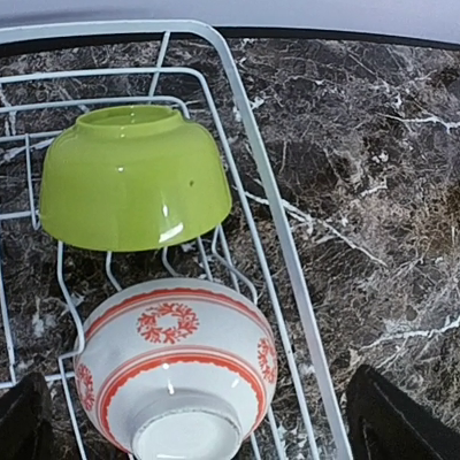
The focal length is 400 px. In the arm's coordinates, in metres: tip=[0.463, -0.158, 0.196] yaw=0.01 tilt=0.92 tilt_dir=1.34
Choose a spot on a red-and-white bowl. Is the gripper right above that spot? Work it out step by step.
Red-and-white bowl: pixel (176, 365)
Spot straight below the gripper: (151, 385)
Offset right in the picture: about 0.010 m
Offset up in the picture: about 0.009 m
Picture right, in the arm's axes = (cos(yaw), sin(yaw)) = (cos(0.01), sin(0.01)) = (1.000, 0.010)
Picture up, in the arm's axes = (-sin(yaw), cos(yaw)) = (-0.010, 1.000)
Move = offset right * picture right + offset up * picture up = 0.010 * (1.000, 0.010) + 0.009 * (-0.010, 1.000) = (0.010, 0.009) m
Target = tip + move = (0.463, -0.158) + (0.010, 0.009) = (0.473, -0.149) m
Distance to move = sqrt(0.010^2 + 0.009^2) = 0.013 m
Lined up (within 0.02 m)? 0.013 < 0.02, so yes
